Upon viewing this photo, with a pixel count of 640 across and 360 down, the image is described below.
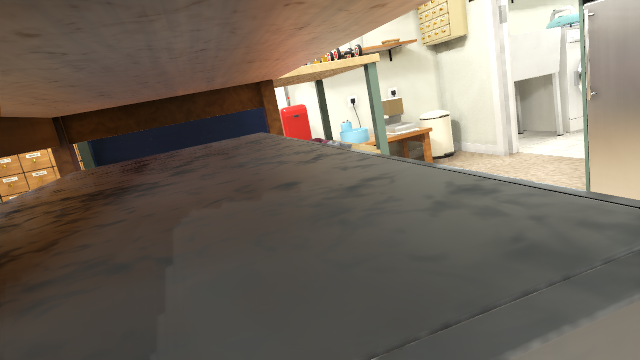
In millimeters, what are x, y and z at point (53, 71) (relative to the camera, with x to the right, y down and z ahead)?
(-291, -119, 418)

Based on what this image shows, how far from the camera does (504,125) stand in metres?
2.828

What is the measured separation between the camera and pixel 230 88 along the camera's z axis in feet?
3.910

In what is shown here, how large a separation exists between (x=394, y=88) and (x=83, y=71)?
3029 mm

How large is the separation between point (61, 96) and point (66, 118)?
20.00 inches

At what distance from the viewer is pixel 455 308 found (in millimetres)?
117

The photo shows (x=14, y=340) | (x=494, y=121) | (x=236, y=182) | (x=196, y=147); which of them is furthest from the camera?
(x=494, y=121)

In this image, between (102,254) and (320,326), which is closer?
(320,326)

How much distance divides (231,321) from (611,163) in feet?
6.079

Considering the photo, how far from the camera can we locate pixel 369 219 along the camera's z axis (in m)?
0.210

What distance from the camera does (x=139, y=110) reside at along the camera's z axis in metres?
1.122

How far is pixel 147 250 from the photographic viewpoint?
0.757 ft

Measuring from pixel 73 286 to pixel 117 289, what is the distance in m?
0.034

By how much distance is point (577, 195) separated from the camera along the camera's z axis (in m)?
0.188

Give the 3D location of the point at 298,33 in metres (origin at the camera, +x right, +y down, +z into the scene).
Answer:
(-0.027, -0.183, 0.476)

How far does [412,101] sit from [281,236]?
3.323m

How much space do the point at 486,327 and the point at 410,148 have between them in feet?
11.172

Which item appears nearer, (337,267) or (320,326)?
(320,326)

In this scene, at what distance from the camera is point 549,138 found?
10.351 ft

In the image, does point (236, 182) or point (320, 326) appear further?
point (236, 182)

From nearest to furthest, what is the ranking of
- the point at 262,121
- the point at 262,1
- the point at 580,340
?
the point at 580,340
the point at 262,1
the point at 262,121

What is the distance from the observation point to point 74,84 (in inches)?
21.22

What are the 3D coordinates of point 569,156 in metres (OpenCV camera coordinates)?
(1.646, -0.155, 2.521)
